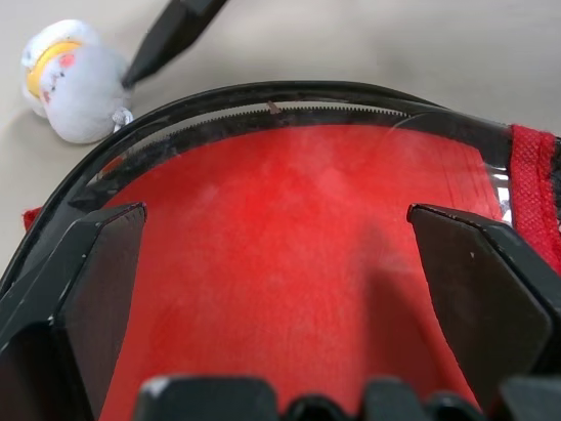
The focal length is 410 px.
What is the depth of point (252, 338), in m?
0.108
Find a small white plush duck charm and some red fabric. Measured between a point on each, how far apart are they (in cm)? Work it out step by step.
Small white plush duck charm: at (74, 73), depth ~ 20.0 cm
Red fabric: at (533, 146), depth ~ 13.2 cm
Difference in the image plane ~ 18.4 cm
Depth difference = 20.0 - 13.2 = 6.8 cm
Straight-line distance = sqrt(difference in the image plane**2 + depth difference**2) = sqrt(18.4**2 + 6.8**2) = 19.6 cm
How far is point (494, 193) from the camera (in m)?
0.129
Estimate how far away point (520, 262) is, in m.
0.067
